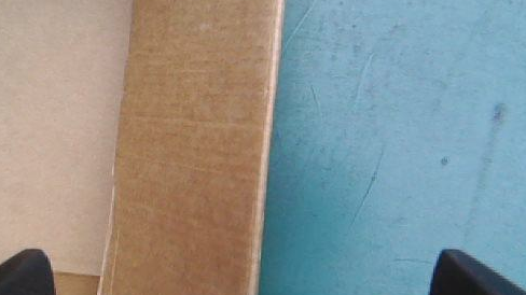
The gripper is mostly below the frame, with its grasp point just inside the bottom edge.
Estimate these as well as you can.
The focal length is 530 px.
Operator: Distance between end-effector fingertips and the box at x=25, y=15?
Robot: It measures 245 mm.
